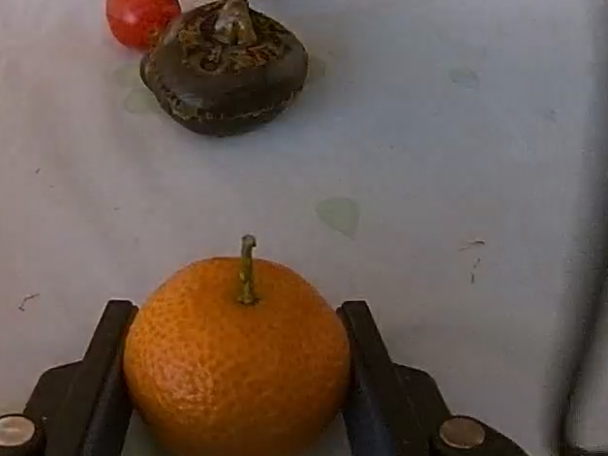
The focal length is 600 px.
Suppose a lens blur is added that grows stronger with distance from the camera. Which of the orange mandarin @ [237, 375] or the dark brown wrinkled fruit @ [225, 67] would be more blurred?
the dark brown wrinkled fruit
If the orange mandarin @ [237, 375] is handed over to where the red tomato @ [142, 12] sits, which way does it travel in the image, left or right?
left
From the viewpoint of someone facing the lens, which side is the orange mandarin @ [237, 375] on when compared to the red tomato @ [142, 12], left or right?
left
If a photographer sorted just the dark brown wrinkled fruit @ [225, 67] and the orange mandarin @ [237, 375] into near and far layers, would the orange mandarin @ [237, 375] go in the background or the foreground?
the foreground
